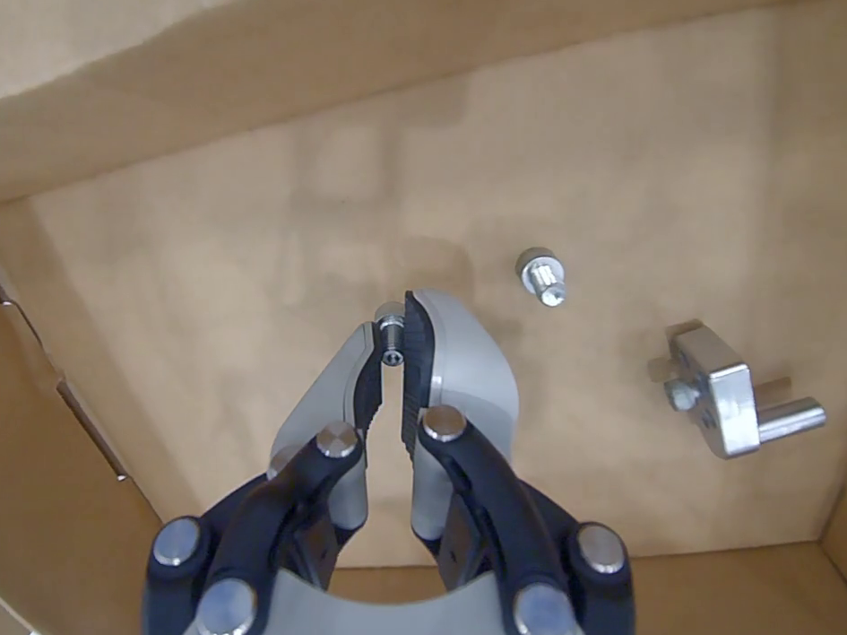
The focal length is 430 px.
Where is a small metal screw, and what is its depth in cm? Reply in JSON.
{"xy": [540, 271], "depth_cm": 12.3}
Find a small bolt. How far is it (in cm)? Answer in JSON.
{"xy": [683, 395], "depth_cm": 13.0}
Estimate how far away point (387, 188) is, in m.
0.125
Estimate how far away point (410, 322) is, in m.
0.120
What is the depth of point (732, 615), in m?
0.155
